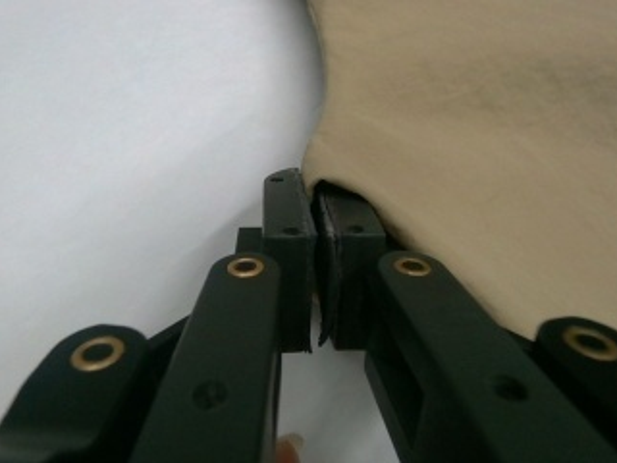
[request] What's the difference between how far the spot at 317,93 is and how far the spot at 193,238 is from the camera in mm?
[reply] 30
[request] what is distance of the spot at 365,305 to the camera
Answer in mm.
[reply] 85
[request] How much distance separates the camera from the tan cloth at 502,126 in mm?
[reply] 135
[request] What's the camera depth reading for the spot at 519,130 in mm?
[reply] 135
[request] The spot at 6,22 and the spot at 384,136: which of them is farther from the lens?
[reply] spot at 6,22
